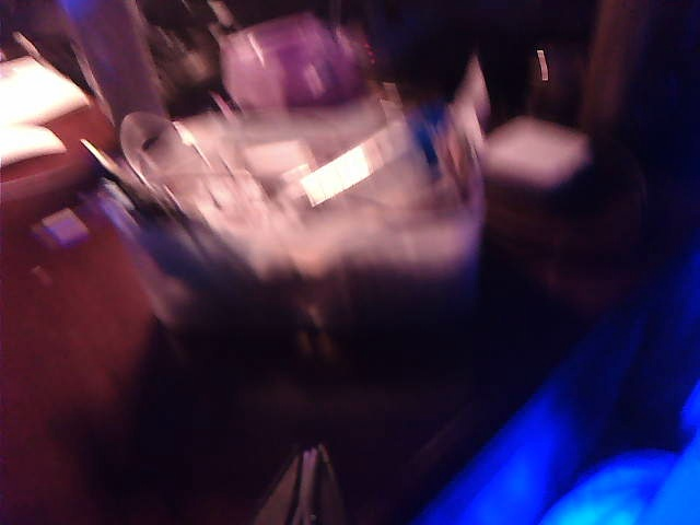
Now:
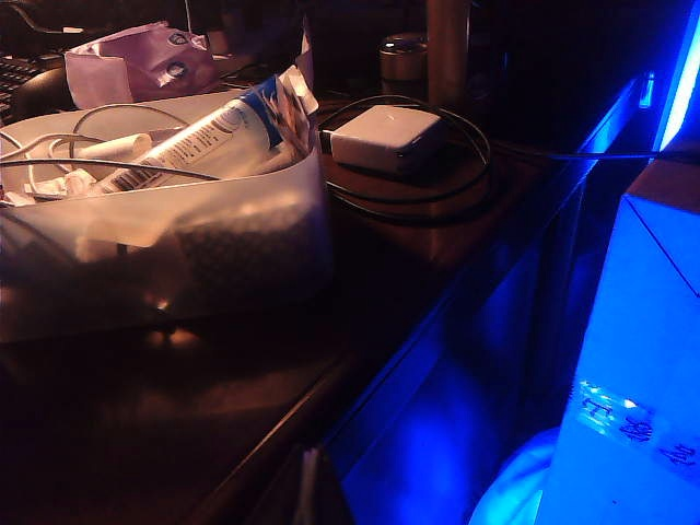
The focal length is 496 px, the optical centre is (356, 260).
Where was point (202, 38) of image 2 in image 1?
[348, 35]
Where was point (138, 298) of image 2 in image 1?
[297, 310]
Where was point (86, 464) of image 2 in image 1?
[254, 462]
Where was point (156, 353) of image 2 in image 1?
[309, 364]
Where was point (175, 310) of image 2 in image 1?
[326, 321]
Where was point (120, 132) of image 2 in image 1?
[283, 142]
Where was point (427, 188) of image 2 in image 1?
[571, 222]
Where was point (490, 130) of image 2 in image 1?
[643, 161]
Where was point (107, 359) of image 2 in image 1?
[266, 362]
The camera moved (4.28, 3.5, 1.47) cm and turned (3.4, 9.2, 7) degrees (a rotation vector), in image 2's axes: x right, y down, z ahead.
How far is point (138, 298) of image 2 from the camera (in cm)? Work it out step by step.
In image 1: (297, 310)
Lens distortion: small
Corrected for the turn = (297, 310) rotated by (-3.4, -9.2, -7) degrees = (222, 354)
Parallax in x = 222 - 138 = 84 px
Pixels from centre = 222 - 356 = -134 px
Depth = (focal length · move right - pixels from centre · move ahead) / parallax = (496 · 4.28 - (-134) · 1.47) / 84 = (2122.88 - (-196.98)) / 84 = 2319.86 / 84 = 27.6 cm
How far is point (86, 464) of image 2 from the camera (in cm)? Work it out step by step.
In image 1: (254, 462)
Lens distortion: small
Corrected for the turn = (254, 462) rotated by (-3.4, -9.2, -7) degrees = (193, 524)
Parallax in x = 193 - 86 = 107 px
Pixels from centre = 193 - 356 = -163 px
Depth = (focal length · move right - pixels from centre · move ahead) / parallax = (496 · 4.28 - (-163) · 1.47) / 107 = (2122.88 - (-239.61)) / 107 = 2362.49 / 107 = 22.1 cm
